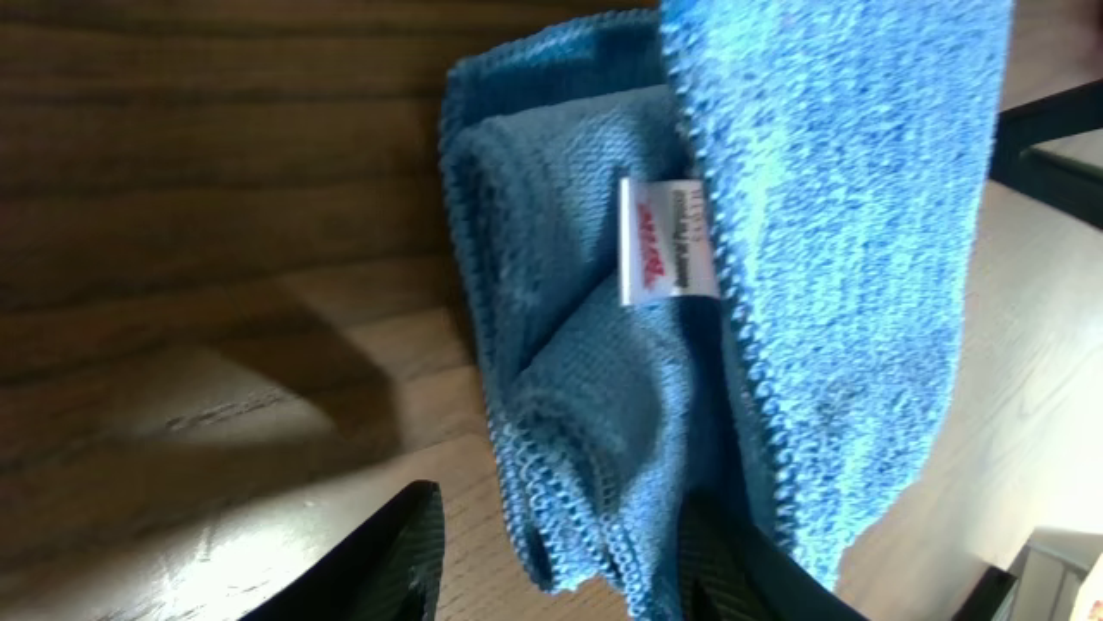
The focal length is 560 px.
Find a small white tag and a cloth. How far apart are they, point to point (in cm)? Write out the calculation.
Small white tag: at (667, 269), depth ≈ 9.8 cm
Cloth: at (824, 100), depth ≈ 11.1 cm
Offset across the image ≈ 4.9 cm
Depth offset = 11.1 − 9.8 = 1.3 cm
Total distance = √(offset across the image² + depth offset²) = √(4.9² + 1.3²) = 5.1 cm
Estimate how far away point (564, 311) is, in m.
0.095
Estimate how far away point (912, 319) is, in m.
0.145
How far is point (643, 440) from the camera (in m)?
0.092
